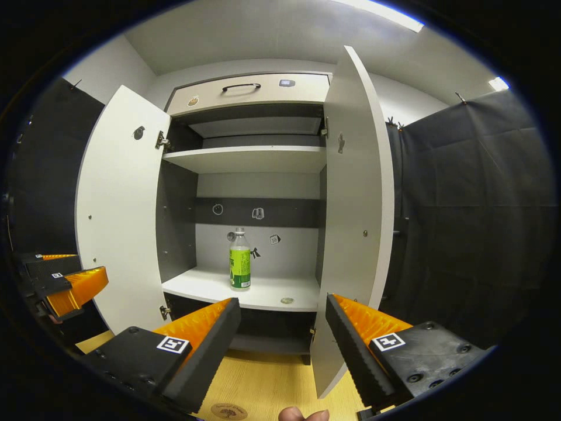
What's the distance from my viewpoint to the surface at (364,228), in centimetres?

Around 21.0cm.

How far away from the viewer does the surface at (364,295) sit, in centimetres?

Around 18.0cm.

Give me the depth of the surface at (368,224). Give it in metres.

Around 0.199m.

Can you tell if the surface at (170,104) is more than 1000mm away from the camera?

No.

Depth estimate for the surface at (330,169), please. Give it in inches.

Around 16.0in.

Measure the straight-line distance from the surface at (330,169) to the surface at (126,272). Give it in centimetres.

Around 55.5cm.

